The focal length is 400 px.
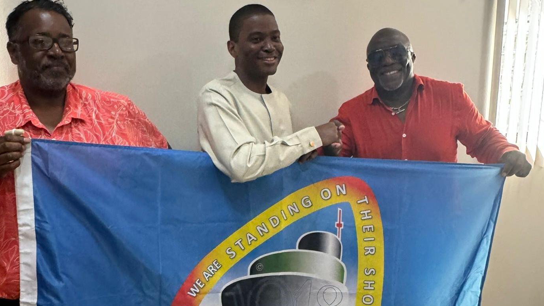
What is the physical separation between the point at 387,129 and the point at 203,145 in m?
0.76

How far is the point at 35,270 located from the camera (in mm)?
1196

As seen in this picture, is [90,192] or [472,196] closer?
[90,192]

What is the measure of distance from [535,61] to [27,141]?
2410 millimetres

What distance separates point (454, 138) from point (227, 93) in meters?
1.01

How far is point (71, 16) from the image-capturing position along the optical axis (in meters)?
1.42

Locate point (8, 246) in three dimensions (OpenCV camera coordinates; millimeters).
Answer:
(-814, 287, 1223)

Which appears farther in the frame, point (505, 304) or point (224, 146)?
point (505, 304)

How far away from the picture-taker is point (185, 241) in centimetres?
133

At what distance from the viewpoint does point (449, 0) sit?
6.69 ft

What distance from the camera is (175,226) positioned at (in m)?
1.32

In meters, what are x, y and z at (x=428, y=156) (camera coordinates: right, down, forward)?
(0.65, 0.01, 1.65)

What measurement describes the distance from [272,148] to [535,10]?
1.80 metres

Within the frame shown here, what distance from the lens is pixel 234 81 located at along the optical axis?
4.64ft

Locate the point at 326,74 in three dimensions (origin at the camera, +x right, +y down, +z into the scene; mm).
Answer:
(260, -377, 1903)

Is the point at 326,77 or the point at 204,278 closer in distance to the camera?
the point at 204,278

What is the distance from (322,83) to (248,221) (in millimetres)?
841

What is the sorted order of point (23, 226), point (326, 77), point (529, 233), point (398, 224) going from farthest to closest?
point (529, 233) → point (326, 77) → point (398, 224) → point (23, 226)

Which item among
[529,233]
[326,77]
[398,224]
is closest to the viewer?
[398,224]

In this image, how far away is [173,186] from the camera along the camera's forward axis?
4.32 feet

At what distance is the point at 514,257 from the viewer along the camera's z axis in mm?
2359

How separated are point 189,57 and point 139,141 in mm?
464

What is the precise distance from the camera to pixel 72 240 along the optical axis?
1.22m
